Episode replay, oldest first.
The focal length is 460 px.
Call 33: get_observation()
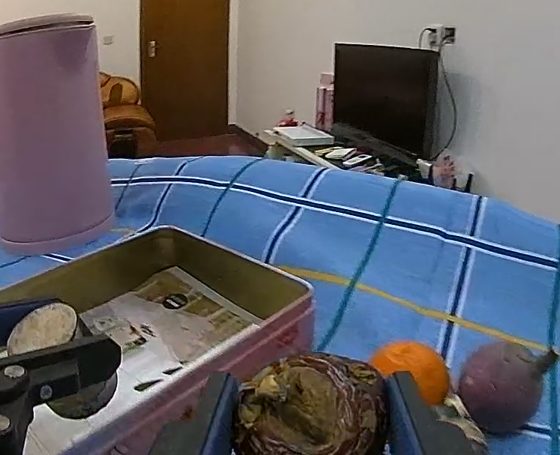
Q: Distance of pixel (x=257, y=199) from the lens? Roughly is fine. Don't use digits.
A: forty-three centimetres
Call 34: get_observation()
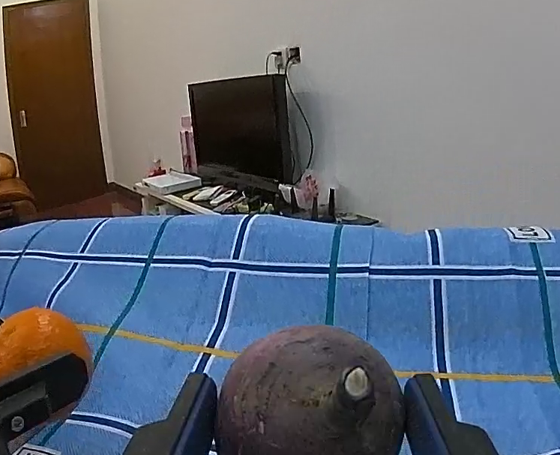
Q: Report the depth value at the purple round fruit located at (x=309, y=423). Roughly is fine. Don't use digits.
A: nine centimetres
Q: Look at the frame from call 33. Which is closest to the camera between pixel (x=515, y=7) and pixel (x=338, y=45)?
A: pixel (x=515, y=7)
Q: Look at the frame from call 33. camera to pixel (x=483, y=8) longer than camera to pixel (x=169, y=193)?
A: yes
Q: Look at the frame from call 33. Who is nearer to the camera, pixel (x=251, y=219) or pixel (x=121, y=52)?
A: pixel (x=251, y=219)
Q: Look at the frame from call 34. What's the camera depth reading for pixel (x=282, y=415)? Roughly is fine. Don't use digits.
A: nine centimetres
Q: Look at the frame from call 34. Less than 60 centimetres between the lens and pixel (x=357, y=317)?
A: yes
